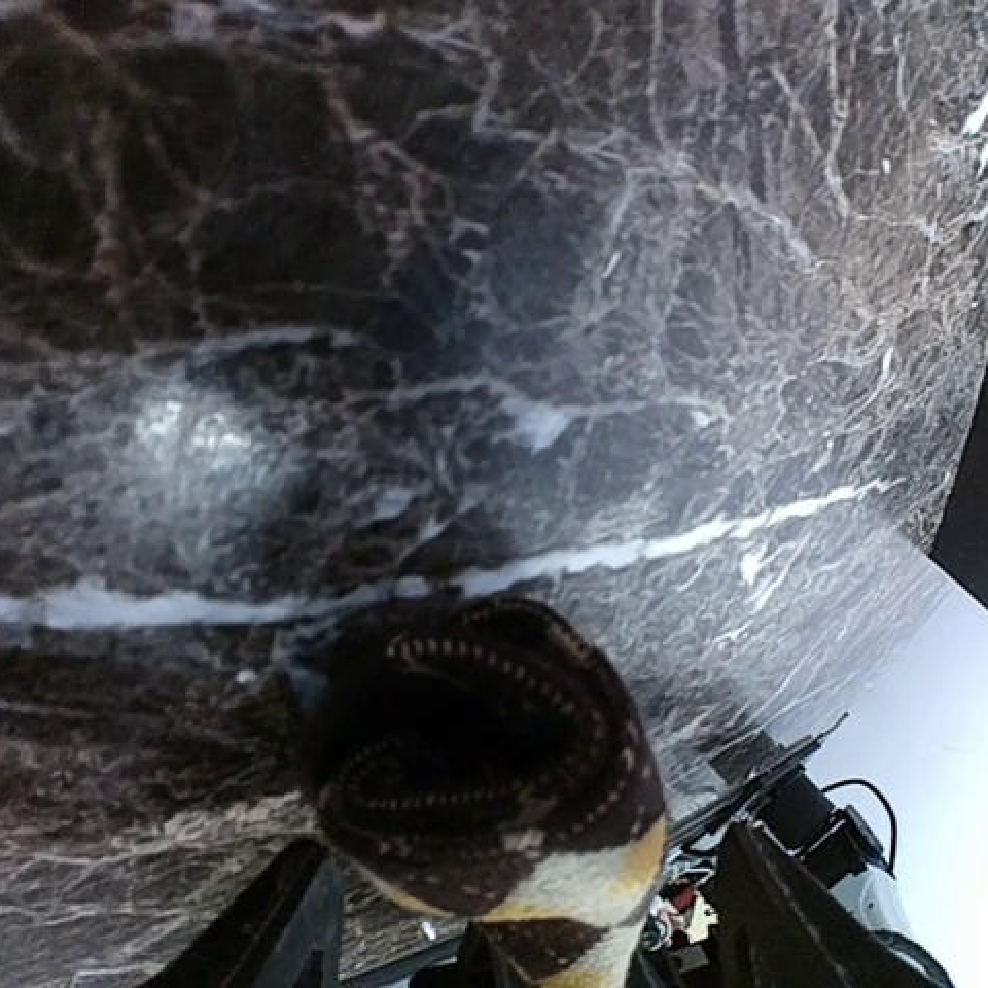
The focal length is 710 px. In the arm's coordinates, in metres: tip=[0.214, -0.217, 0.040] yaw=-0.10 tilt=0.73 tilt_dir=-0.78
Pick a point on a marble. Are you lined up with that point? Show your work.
Marble: at (295, 318)
Where the gripper would land, going straight down: (418, 715)
Error right in the picture ~ 0.001 m
Error up in the picture ~ 0.074 m
Picture right, in the arm's axes = (cos(yaw), sin(yaw)) = (cos(-0.10), sin(-0.10)) = (0.995, -0.100)
Picture up, in the arm's axes = (-sin(yaw), cos(yaw)) = (0.100, 0.995)
Move = error right * picture right + error up * picture up = 0.001 * (0.995, -0.100) + 0.074 * (0.100, 0.995) = (0.008, 0.074) m
Goal = tip + move = (0.214, -0.217) + (0.008, 0.074) = (0.222, -0.143) m
Distance to move = sqrt(0.008**2 + 0.074**2) = 0.074 m
Lined up (within 0.02 m)? 0.074 >= 0.02, so no
